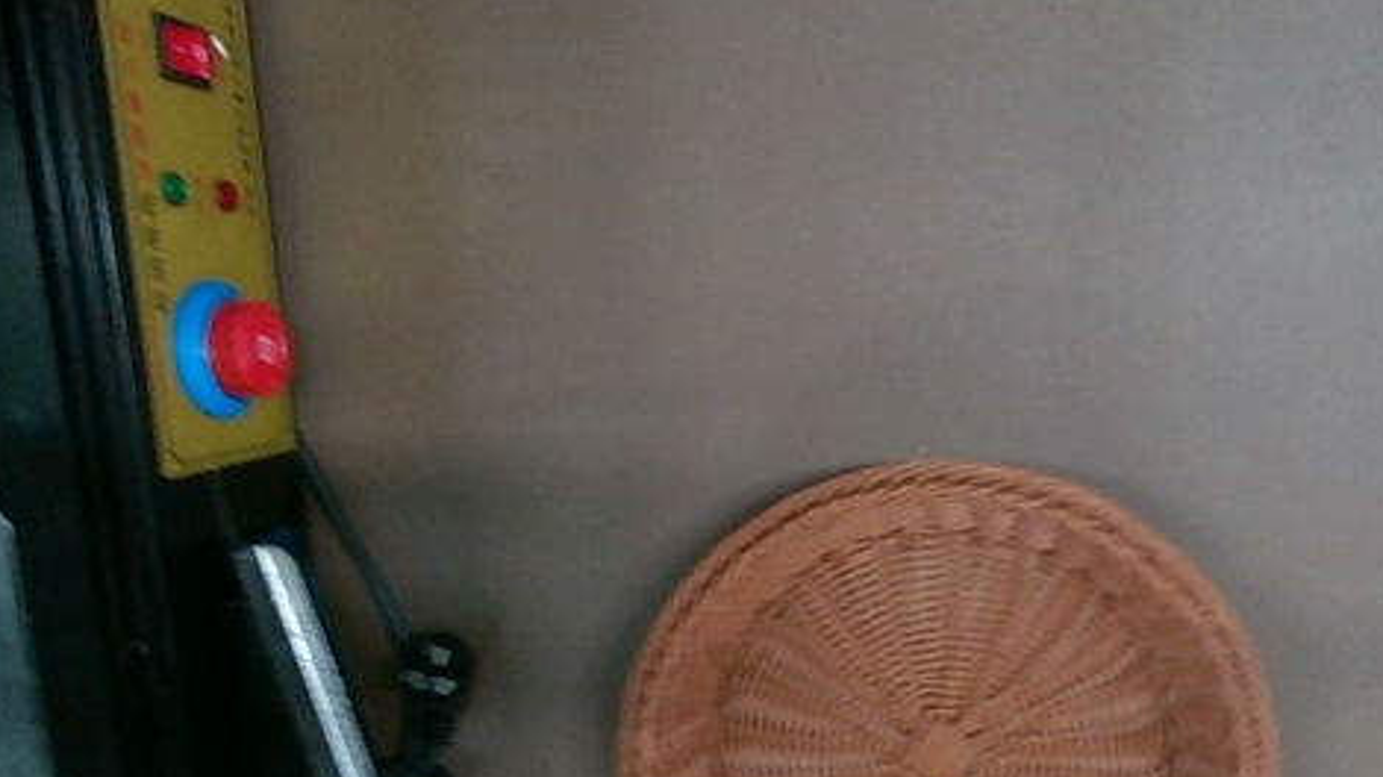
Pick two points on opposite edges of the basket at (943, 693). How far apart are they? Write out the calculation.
Real size ≈ 29.2 cm
Edges: (622, 766), (1275, 766)
Apparent size = 1275 - 622 = 653 px
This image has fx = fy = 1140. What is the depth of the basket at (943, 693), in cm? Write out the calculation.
Depth = focal length · real size / apparent size = 1140 · 29.2 / 653 = 51.0 cm
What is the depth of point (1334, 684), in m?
0.547
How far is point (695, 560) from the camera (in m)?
0.557
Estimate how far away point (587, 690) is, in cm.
57.5
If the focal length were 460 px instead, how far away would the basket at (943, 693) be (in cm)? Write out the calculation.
Depth = focal length · real size / apparent size = 460 · 29.2 / 653 = 20.6 cm
